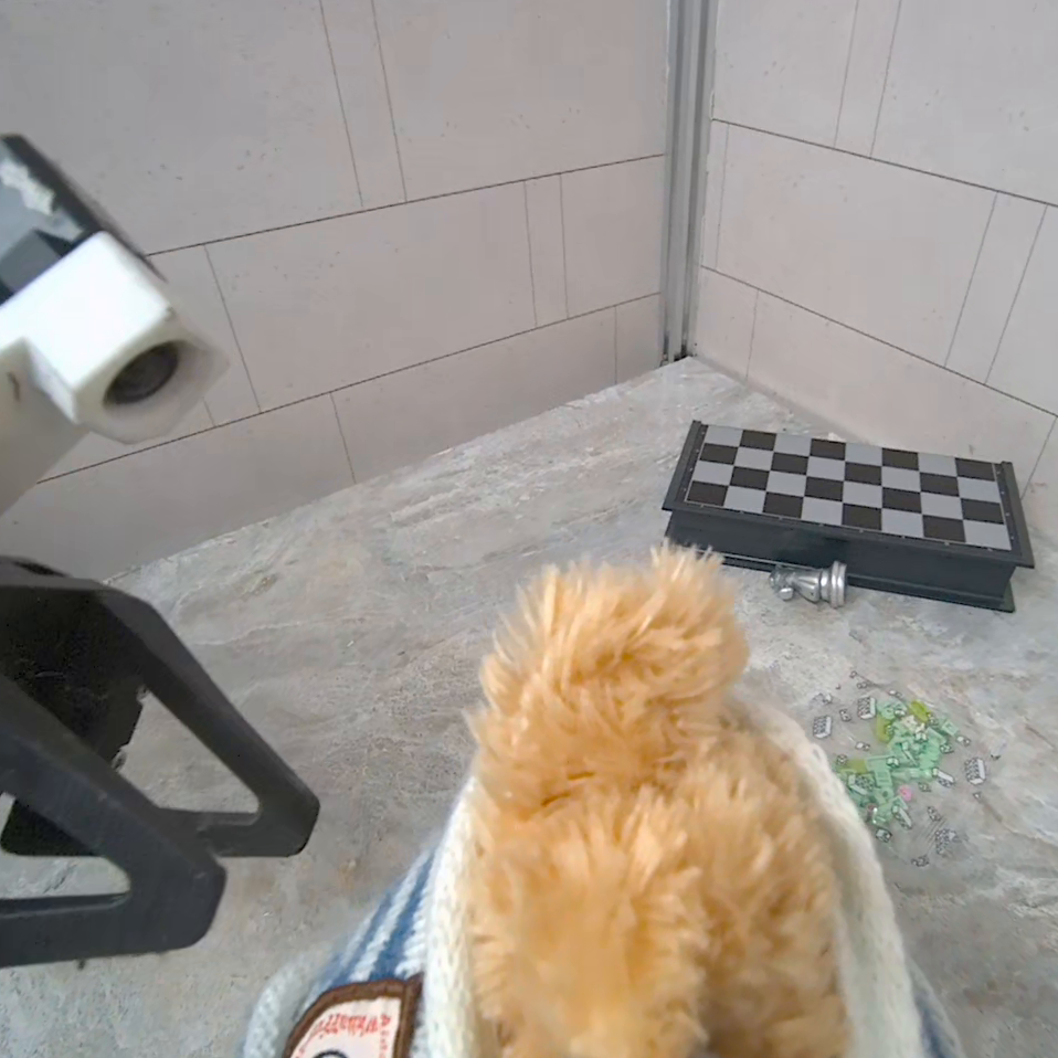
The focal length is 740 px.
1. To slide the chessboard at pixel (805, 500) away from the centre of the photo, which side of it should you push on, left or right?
left
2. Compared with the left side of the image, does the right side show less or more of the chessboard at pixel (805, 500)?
more
